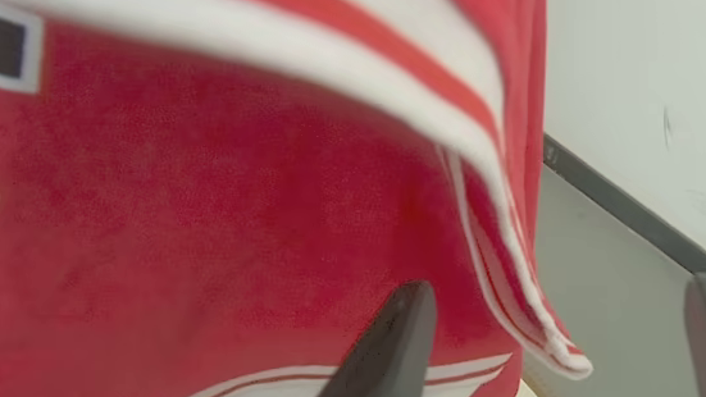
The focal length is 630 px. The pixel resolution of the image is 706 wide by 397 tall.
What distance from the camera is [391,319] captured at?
0.098m

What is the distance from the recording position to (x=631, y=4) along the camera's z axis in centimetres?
78.2

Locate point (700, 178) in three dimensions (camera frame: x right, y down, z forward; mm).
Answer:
(455, -33, 776)

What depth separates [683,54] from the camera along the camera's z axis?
0.744 meters

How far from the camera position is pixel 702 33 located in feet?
2.345

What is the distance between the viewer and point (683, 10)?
0.726 metres

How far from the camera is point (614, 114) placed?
0.858 metres

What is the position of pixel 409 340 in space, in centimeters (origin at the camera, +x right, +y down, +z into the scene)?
(0.8, 2.1, 9.3)

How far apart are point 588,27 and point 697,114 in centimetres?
19.5

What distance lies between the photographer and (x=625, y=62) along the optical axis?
2.675ft

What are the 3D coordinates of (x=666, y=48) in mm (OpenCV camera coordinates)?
(390, -196, 759)

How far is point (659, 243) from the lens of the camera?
2.819 feet

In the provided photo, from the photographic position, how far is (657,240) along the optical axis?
86.1 cm
